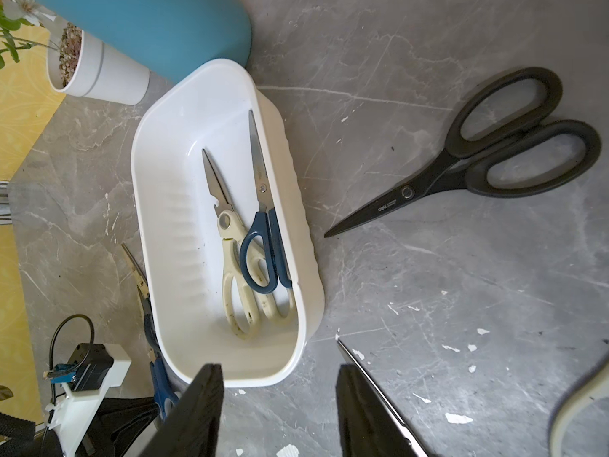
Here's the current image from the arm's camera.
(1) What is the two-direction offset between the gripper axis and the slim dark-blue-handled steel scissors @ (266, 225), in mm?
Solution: left: 6 mm, down: 35 mm
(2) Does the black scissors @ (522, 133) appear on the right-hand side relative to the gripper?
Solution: yes
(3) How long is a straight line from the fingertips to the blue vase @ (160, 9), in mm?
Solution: approx. 239 mm
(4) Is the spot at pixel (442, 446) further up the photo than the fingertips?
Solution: no
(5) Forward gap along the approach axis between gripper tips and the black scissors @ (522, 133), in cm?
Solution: approx. 12.4 cm
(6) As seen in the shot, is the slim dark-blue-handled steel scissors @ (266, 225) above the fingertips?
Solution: yes
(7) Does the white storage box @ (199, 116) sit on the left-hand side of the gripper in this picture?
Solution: yes
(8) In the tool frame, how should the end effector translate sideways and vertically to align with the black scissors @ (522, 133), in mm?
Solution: right: 159 mm, up: 52 mm
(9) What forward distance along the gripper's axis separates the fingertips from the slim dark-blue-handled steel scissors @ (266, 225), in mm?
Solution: approx. 166 mm
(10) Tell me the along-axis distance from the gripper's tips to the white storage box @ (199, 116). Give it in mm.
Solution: approx. 245 mm
